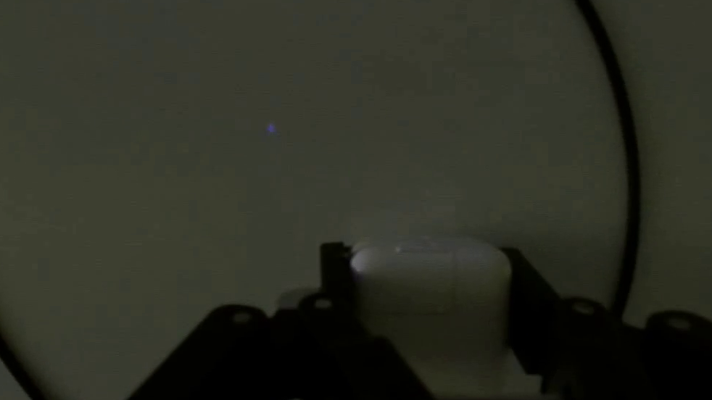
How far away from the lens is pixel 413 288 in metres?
0.143

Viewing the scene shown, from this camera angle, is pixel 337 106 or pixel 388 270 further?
pixel 337 106

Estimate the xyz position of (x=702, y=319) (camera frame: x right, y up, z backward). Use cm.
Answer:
(7.8, -2.7, -12.3)

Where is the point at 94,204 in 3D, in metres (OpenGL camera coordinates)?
(-0.088, -0.002, -0.175)

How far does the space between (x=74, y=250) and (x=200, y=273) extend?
0.044 meters

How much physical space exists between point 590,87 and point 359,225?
8.7 centimetres

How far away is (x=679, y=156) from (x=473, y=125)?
2.70 inches

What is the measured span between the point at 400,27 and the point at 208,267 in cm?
10.2

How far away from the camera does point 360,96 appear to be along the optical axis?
174 millimetres

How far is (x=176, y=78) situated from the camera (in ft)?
0.562

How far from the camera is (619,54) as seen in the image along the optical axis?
177 mm

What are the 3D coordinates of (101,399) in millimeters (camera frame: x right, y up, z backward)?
(-91, -72, -184)

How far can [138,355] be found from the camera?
0.182 m

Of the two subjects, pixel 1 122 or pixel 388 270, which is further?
pixel 1 122

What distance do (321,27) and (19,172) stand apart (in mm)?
111

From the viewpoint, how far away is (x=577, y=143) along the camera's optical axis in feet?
0.589

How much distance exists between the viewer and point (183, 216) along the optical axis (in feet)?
0.580

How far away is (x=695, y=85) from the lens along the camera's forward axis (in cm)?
17.9

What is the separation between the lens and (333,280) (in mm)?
140

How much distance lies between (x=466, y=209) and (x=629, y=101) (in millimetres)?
62

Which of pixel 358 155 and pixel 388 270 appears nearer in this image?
pixel 388 270
